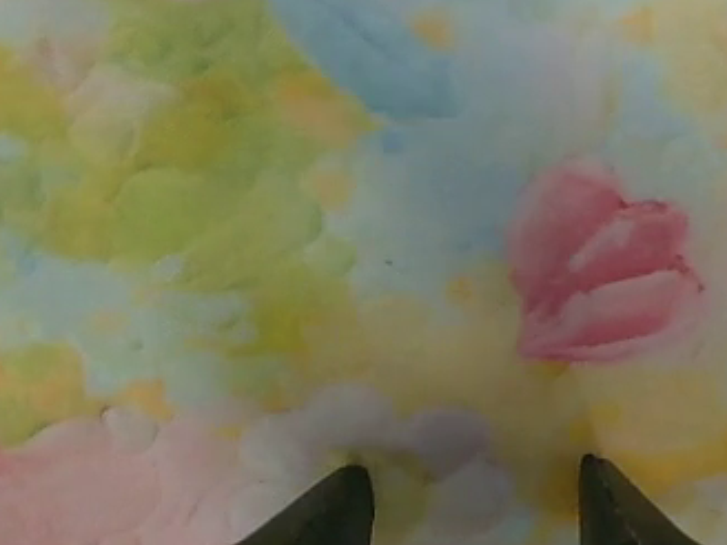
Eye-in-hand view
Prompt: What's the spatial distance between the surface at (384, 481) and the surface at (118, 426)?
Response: The straight-line distance between the surface at (384, 481) and the surface at (118, 426) is 4 cm.

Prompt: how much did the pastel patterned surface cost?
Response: can't tell from the photo

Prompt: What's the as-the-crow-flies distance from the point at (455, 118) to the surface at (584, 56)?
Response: Between the point at (455, 118) and the surface at (584, 56), the distance is 2 cm.

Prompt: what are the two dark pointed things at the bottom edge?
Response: the gripper's fingertips

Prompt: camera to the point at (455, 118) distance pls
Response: The range from the camera to the point at (455, 118) is 12 cm.

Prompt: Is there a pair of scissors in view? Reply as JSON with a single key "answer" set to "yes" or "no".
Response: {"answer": "no"}

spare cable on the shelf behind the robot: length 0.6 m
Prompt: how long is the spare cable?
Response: The spare cable is 0.6 m long.

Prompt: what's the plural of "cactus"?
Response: cacti or cactuses

